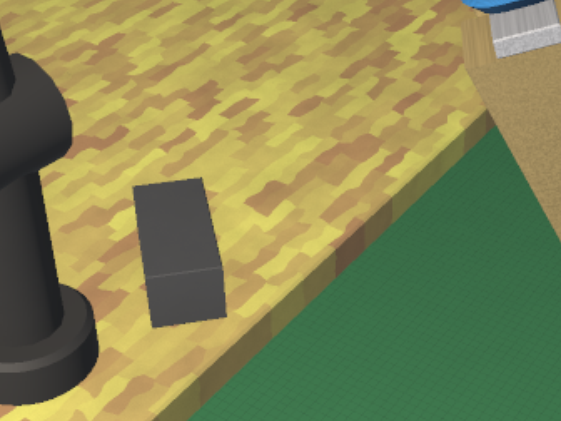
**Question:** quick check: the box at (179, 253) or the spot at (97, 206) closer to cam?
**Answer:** box at (179, 253)

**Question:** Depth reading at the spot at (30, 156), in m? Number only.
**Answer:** 0.662

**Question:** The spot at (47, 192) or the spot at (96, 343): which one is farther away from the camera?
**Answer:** spot at (47, 192)

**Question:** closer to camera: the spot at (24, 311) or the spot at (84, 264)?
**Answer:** spot at (24, 311)

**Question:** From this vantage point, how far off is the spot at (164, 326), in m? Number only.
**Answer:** 0.794

